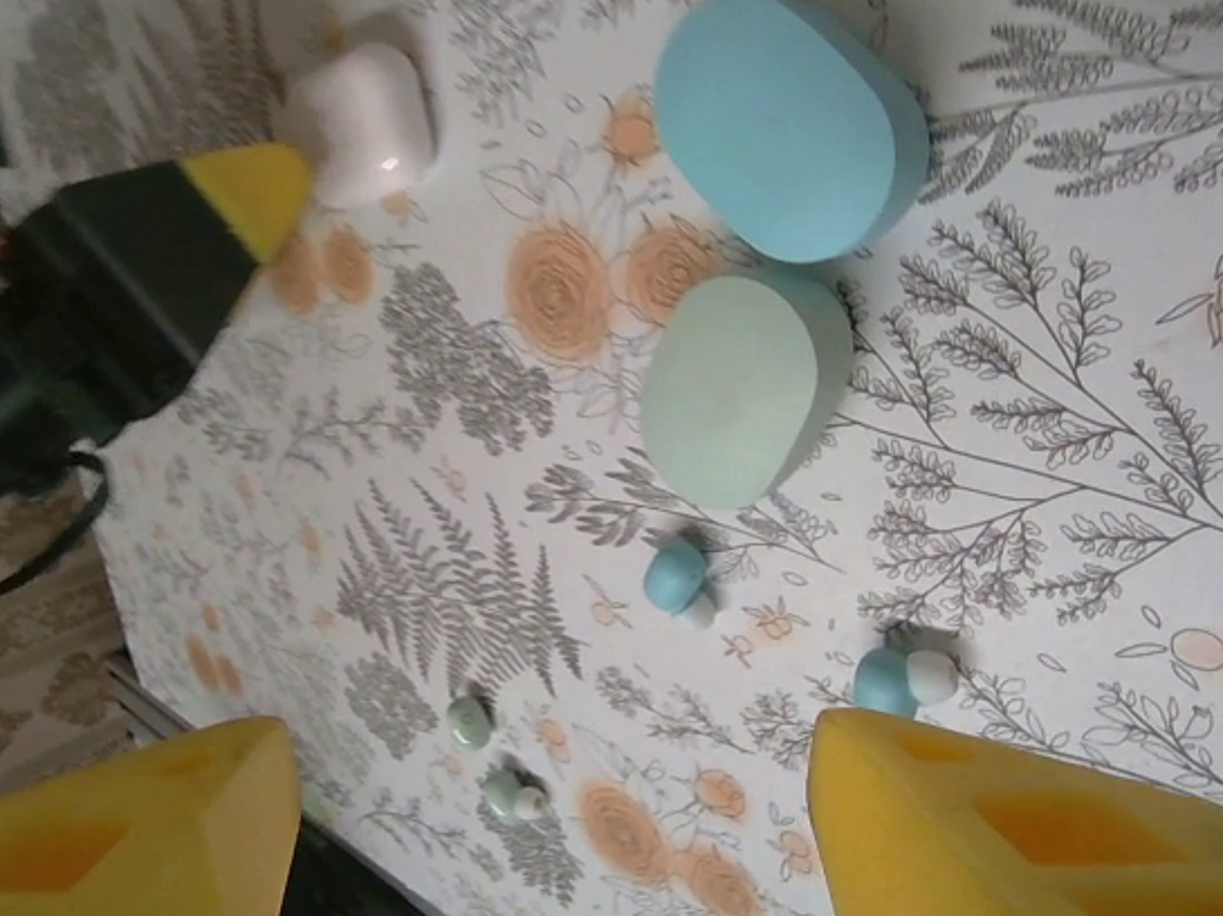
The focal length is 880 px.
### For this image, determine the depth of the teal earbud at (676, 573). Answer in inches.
9.5 in

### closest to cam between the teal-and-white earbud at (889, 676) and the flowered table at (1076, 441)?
The flowered table

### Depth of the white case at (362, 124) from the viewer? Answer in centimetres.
26.5 cm

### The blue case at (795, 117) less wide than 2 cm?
No

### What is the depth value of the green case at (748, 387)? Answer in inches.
7.6 in

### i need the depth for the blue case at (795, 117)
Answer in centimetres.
16.8 cm

